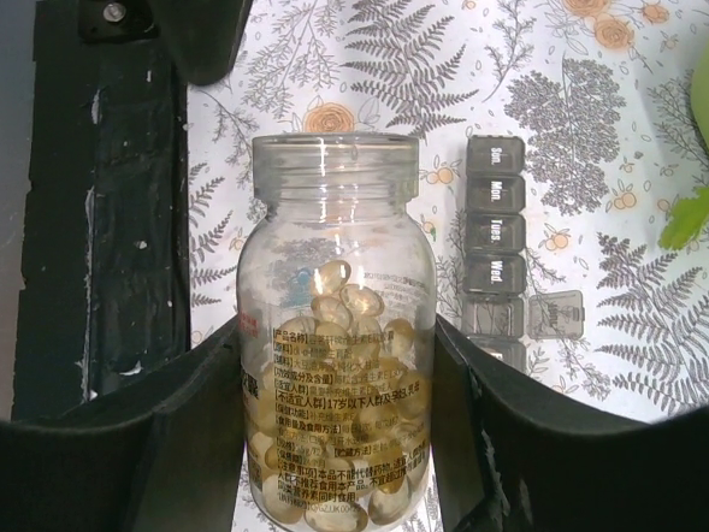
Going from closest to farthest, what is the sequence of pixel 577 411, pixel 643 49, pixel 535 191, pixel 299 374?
pixel 577 411, pixel 299 374, pixel 535 191, pixel 643 49

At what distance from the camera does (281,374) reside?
0.11 m

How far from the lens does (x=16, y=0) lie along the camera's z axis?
0.42m

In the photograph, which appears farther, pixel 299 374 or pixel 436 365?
pixel 436 365

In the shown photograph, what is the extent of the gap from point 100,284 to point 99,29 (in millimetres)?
228

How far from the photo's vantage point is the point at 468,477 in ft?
0.31

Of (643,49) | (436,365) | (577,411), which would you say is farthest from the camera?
(643,49)

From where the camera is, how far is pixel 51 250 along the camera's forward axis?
0.35 metres

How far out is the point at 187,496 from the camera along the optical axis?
0.08 metres

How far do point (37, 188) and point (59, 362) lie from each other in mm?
143

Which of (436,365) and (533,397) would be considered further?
(436,365)

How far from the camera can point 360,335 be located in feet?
0.34

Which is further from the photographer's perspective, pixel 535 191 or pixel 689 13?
pixel 689 13

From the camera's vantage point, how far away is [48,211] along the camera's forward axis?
1.192 ft

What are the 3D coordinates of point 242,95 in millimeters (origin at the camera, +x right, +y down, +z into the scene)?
(-91, -138, 379)

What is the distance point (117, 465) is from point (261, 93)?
364 mm

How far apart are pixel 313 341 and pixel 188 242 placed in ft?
0.91

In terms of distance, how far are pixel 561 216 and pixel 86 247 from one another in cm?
35.4

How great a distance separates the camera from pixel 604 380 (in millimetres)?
313

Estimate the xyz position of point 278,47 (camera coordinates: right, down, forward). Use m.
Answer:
(-0.063, -0.181, 0.389)

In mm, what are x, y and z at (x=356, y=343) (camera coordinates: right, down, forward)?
(0, 17, 102)

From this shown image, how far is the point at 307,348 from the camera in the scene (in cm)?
10.3

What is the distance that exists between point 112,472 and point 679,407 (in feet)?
1.15
